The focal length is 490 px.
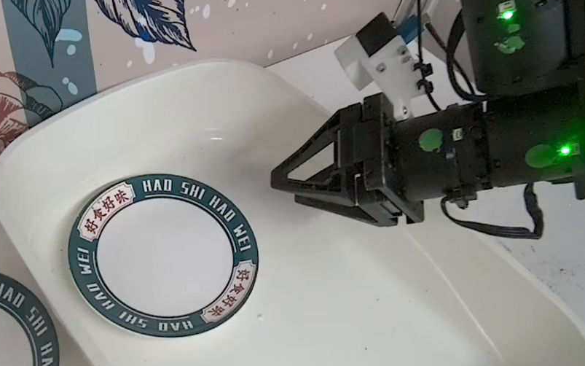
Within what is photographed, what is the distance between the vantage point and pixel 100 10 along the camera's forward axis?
0.506 meters

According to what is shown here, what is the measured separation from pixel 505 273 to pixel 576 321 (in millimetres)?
58

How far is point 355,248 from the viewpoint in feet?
1.734

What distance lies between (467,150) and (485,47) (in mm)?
61

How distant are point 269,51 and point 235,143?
0.209 meters

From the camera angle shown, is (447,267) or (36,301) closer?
(36,301)

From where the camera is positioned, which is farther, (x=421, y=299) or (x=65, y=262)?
(x=421, y=299)

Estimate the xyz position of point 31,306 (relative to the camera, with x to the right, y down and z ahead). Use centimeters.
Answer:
(-22.1, 9.6, 37.4)

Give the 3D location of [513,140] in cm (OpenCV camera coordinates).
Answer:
(13.0, -2.1, 34.8)

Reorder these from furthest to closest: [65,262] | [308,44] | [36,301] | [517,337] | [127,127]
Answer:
[308,44] → [127,127] → [517,337] → [65,262] → [36,301]

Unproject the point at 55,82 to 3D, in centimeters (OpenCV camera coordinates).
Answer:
(-25.4, -10.2, 50.6)

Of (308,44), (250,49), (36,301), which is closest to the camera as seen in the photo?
(36,301)

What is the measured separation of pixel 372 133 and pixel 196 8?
12.94 inches

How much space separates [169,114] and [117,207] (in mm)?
113

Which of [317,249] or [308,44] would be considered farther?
[308,44]

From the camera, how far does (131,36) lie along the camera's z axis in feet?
1.813

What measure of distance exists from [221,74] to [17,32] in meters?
0.208

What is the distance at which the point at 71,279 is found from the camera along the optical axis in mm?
412

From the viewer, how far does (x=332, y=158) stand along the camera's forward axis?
0.434 metres

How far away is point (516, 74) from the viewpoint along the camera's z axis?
0.330 meters

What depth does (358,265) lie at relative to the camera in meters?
0.521

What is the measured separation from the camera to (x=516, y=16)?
31.5 centimetres

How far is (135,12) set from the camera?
1.767ft
